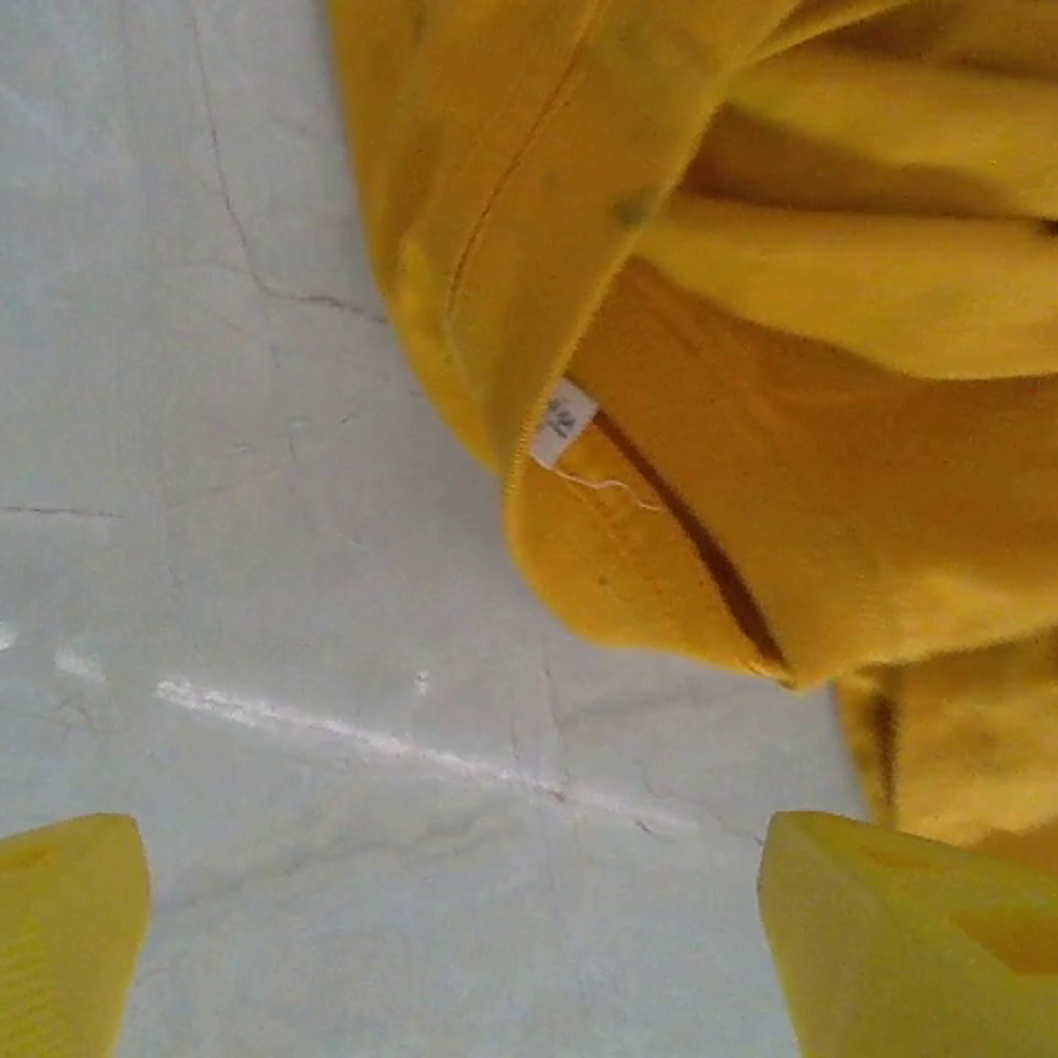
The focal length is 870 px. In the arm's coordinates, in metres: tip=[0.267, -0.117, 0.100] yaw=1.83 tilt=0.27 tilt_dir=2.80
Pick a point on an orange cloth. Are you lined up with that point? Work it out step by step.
Orange cloth: at (834, 243)
Going straight down, the gripper lands at: (385, 618)
Offset right in the image: about 0.068 m
Offset up in the image: about 0.068 m
Image right, in the arm's axes = (cos(yaw), sin(yaw)) = (cos(1.83), sin(1.83)) = (-0.256, 0.967)
Image up, in the arm's axes = (-sin(yaw), cos(yaw)) = (-0.967, -0.256)
Move = offset right * image right + offset up * image up = 0.068 * (-0.256, 0.967) + 0.068 * (-0.967, -0.256) = (-0.083, 0.048) m
Target = tip + move = (0.267, -0.117) + (-0.083, 0.048) = (0.184, -0.069) m
Length of the move = sqrt((-0.083)^2 + 0.048^2) = 0.096 m
Lined up (within 0.02 m)? 0.096 >= 0.02, so no
